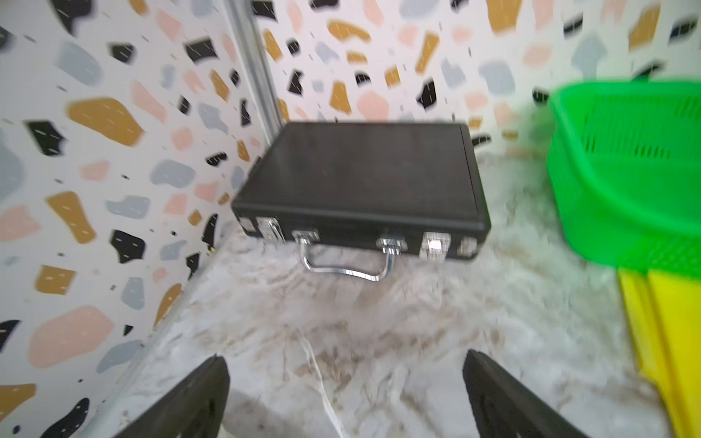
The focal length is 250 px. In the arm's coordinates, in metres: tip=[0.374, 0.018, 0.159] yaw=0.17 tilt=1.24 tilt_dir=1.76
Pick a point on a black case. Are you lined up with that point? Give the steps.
Black case: at (356, 181)
Spot straight below the gripper: (357, 426)
Offset right in the picture ~ 0.007 m
Offset up in the picture ~ 0.216 m
Picture right, in the arm's axes = (cos(yaw), sin(yaw)) = (cos(0.17), sin(0.17)) = (0.986, 0.169)
Picture up, in the arm's axes = (-sin(yaw), cos(yaw)) = (-0.169, 0.986)
Move = offset right * picture right + offset up * picture up = 0.007 * (0.986, 0.169) + 0.216 * (-0.169, 0.986) = (-0.030, 0.214) m
Goal = tip + move = (0.374, 0.018) + (-0.030, 0.214) = (0.344, 0.232) m
Length of the move = sqrt((-0.030)**2 + 0.214**2) = 0.216 m
Lined up (within 0.02 m)? 0.216 >= 0.02, so no
